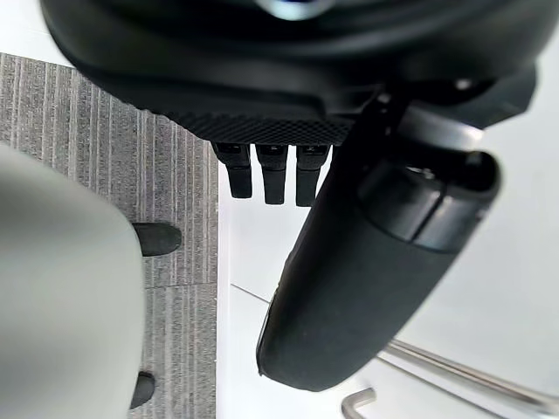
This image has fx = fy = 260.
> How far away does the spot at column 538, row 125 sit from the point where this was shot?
128mm
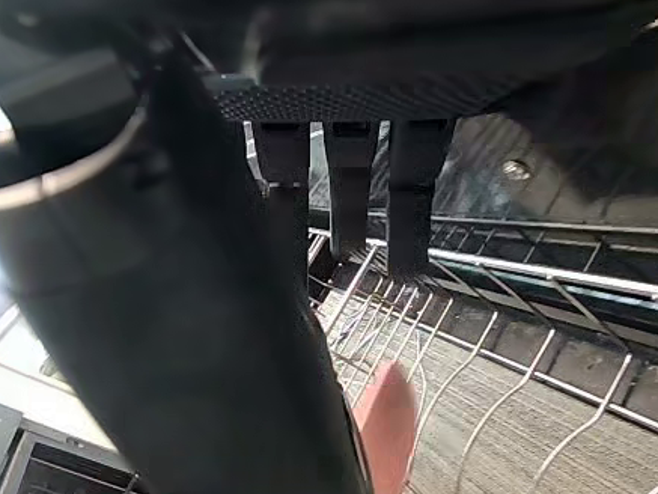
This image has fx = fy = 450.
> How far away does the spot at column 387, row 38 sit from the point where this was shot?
53mm
